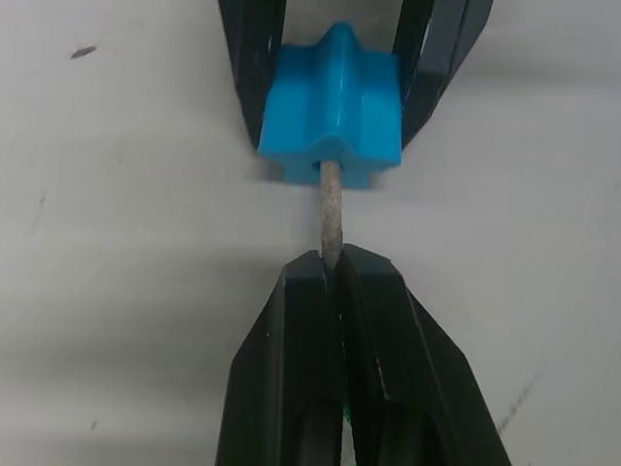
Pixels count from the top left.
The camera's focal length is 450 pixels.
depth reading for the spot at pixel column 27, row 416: 10.8cm.
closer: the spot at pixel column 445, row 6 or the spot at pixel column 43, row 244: The spot at pixel column 445, row 6.
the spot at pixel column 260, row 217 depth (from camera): 12.1cm.
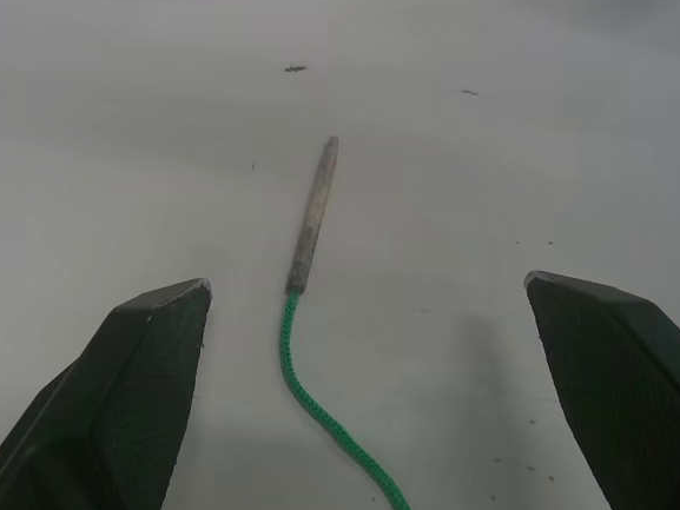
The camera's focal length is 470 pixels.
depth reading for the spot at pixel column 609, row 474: 7.4cm.
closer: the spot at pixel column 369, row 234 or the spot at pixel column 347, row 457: The spot at pixel column 347, row 457.
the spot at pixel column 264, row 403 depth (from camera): 10.3cm.
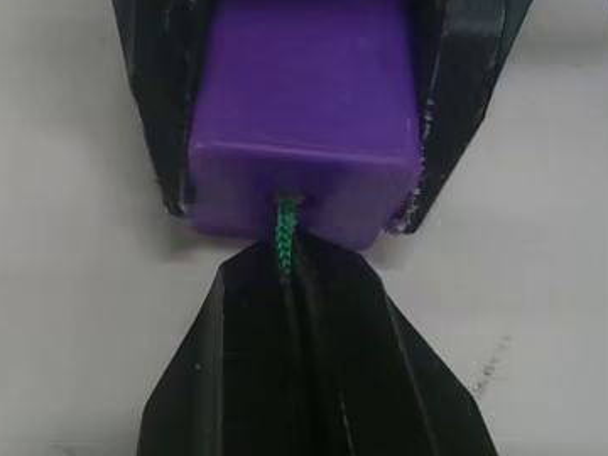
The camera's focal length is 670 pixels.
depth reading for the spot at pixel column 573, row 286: 11.0cm.
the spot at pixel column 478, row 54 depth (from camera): 8.6cm.
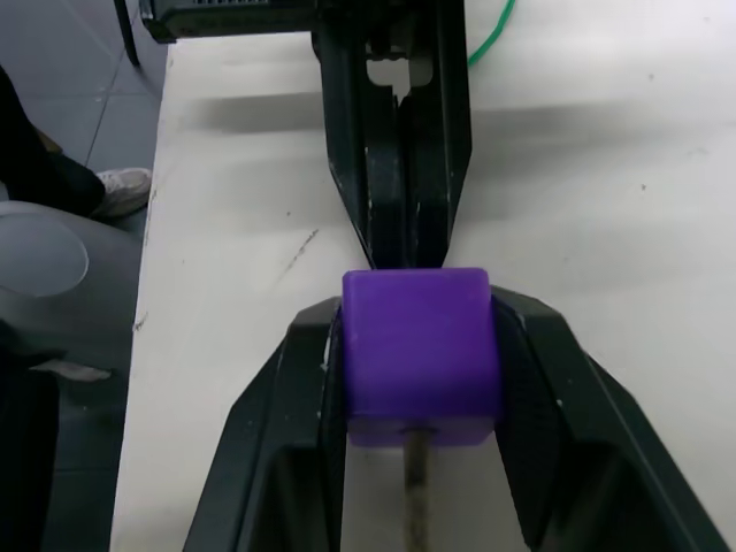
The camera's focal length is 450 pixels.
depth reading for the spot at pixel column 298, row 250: 12.1cm.
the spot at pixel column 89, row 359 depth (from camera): 29.0cm.
